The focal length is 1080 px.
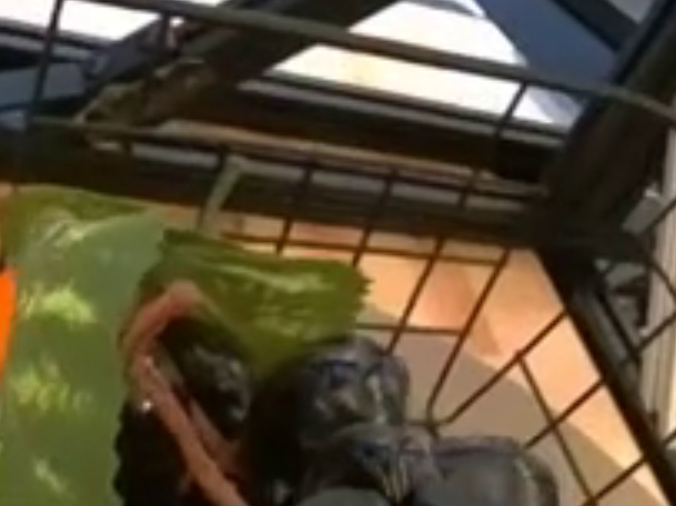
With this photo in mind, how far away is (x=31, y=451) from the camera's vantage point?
0.135 m

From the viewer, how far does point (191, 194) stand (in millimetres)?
406

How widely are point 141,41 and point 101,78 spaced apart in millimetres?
19

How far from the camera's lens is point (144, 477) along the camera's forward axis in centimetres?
13.9

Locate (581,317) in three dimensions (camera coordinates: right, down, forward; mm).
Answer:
(102, 28, 457)

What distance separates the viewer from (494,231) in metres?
0.465

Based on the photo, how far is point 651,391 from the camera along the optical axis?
1.411 feet

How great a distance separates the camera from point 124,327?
0.466 ft

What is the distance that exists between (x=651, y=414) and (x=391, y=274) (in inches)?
4.64

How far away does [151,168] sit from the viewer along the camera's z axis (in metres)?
0.395

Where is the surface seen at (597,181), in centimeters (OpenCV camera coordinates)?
(10.9, -2.9, 46.2)

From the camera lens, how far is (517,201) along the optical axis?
0.465 meters

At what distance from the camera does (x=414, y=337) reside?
1.385 ft

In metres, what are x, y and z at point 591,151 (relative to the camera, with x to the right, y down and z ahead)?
(0.105, -0.041, 0.458)
